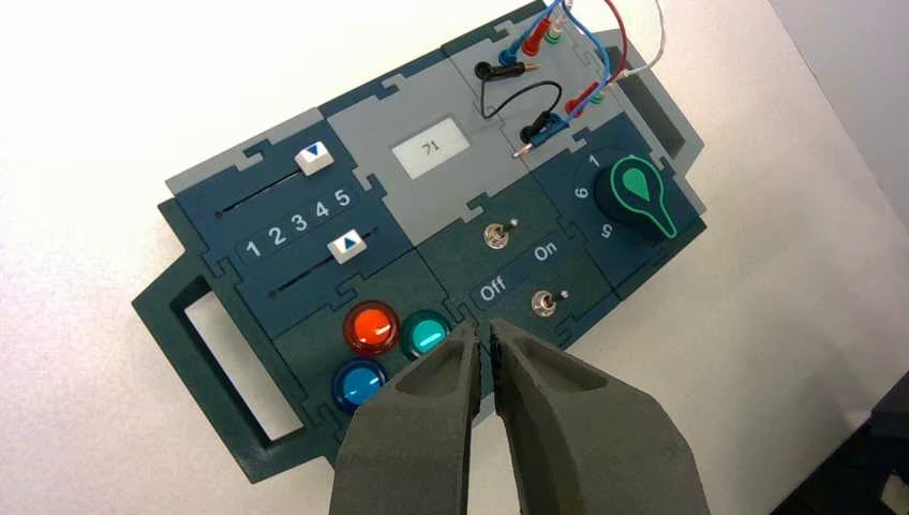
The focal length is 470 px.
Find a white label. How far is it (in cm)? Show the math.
Location: (440, 142)
Opposite edges: (421, 132), (440, 163)
Size in the image = sqrt((440 - 421)**2 + (163 - 132)**2) = 36 px
Real size ~ 2.5 cm
Depth = focal length * real size / size in the image = 470 * 2.5 / 36 = 32.6 cm
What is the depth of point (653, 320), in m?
0.425
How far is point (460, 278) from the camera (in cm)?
29.6
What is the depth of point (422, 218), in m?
0.298
